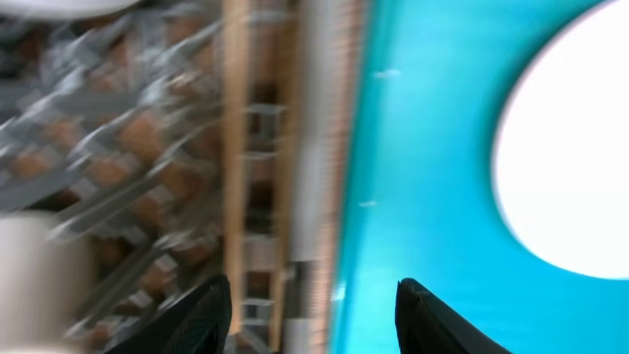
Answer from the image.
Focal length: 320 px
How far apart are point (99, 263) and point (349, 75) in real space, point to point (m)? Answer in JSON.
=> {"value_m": 0.205}
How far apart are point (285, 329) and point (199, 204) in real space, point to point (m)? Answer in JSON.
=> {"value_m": 0.121}
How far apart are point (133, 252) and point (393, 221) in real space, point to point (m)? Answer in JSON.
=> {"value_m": 0.187}
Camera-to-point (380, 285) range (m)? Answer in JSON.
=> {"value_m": 0.252}
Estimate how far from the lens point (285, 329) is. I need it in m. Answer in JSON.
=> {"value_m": 0.252}
